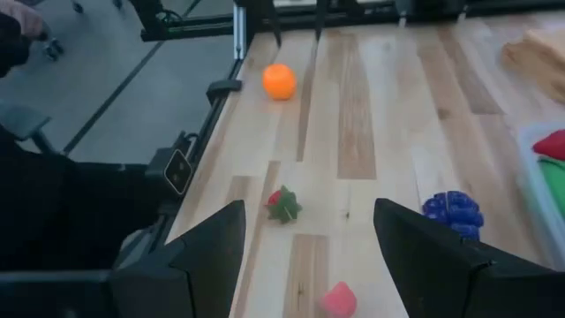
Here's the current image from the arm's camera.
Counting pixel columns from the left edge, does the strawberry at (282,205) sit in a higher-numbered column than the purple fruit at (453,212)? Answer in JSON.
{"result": "no"}
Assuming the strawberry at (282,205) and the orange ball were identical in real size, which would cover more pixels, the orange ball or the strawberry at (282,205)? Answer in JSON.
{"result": "the strawberry"}
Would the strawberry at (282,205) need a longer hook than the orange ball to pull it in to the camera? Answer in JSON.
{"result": "no"}
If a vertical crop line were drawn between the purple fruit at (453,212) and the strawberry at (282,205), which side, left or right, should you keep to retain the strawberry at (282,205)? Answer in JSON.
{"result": "left"}
